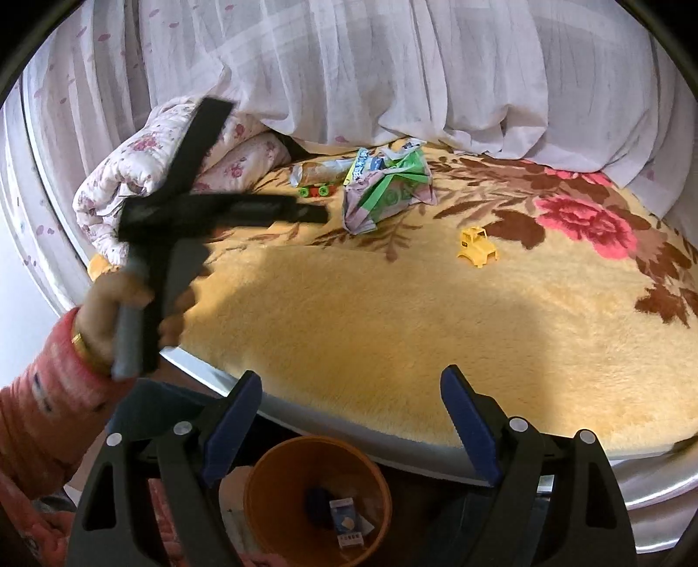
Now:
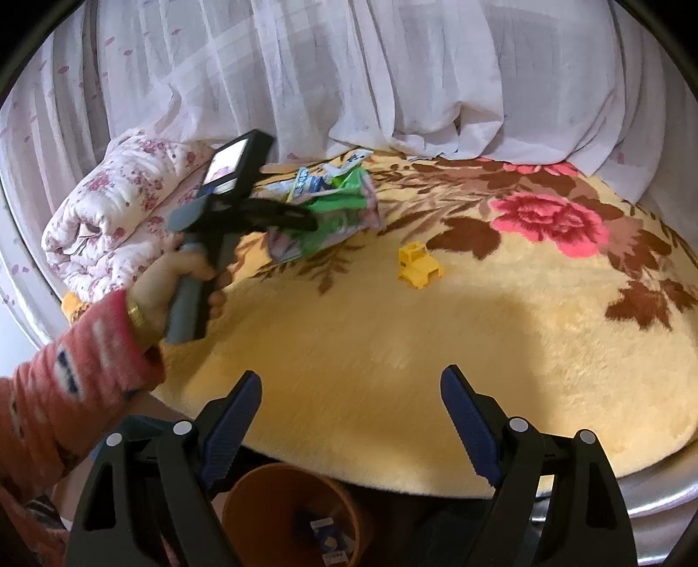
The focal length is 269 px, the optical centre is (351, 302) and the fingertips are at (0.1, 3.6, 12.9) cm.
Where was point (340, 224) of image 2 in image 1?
[395, 200]
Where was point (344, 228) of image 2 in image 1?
[399, 203]
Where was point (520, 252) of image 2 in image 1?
[562, 247]
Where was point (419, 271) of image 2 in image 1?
[479, 251]
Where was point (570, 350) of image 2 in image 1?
[608, 330]
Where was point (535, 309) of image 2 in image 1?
[579, 295]
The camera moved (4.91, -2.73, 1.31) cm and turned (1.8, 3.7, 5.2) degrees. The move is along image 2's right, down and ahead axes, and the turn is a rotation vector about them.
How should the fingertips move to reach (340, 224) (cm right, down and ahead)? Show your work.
Match in image 1: (395, 200)
Lens distortion: too large to triangulate
Depth ≈ 31.8 cm
Right of the camera ≈ -1.4 cm
Down from the camera ≈ -9.5 cm
From the fingertips = (right, down, depth) − fingertips = (-1.4, -9.5, 31.8) − (0.1, 3.6, 12.9) = (-1.5, -13.1, 18.9) cm
Between the fingers? no
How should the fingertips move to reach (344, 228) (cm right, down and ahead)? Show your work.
Match in image 1: (399, 203)
Lens distortion: too large to triangulate
Depth ≈ 32.2 cm
Right of the camera ≈ -0.8 cm
Down from the camera ≈ -9.1 cm
From the fingertips = (right, down, depth) − fingertips = (-0.8, -9.1, 32.2) − (0.1, 3.6, 12.9) = (-0.9, -12.7, 19.3) cm
Between the fingers? no
